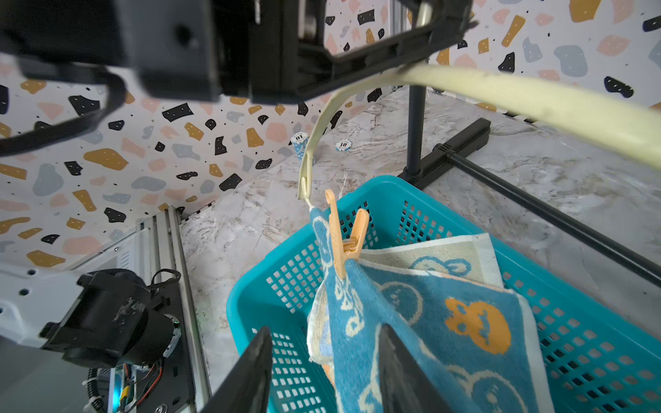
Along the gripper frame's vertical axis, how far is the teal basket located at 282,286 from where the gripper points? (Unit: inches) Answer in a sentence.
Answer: The up/down offset of the teal basket located at 282,286 from the tool axis, in the gripper's own frame, is 5.2 inches down.
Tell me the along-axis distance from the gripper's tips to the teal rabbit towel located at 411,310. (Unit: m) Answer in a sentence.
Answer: The forward offset of the teal rabbit towel located at 411,310 from the gripper's fingertips along the gripper's axis is 0.088 meters.
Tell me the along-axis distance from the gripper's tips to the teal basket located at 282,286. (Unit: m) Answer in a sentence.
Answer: Along the gripper's pointing direction, the teal basket located at 282,286 lies ahead of the fingertips by 0.161 meters.
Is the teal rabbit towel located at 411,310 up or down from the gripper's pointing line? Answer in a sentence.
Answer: In gripper coordinates, pointing straight at the teal rabbit towel located at 411,310 requires the gripper to move down.
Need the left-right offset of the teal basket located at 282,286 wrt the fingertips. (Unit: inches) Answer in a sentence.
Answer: The arm's lateral step to align the jaws with the teal basket located at 282,286 is 2.3 inches to the left.
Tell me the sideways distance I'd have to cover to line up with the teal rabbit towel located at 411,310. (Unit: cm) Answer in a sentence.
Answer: The off-center distance of the teal rabbit towel located at 411,310 from the gripper centerline is 7.8 centimeters to the right.
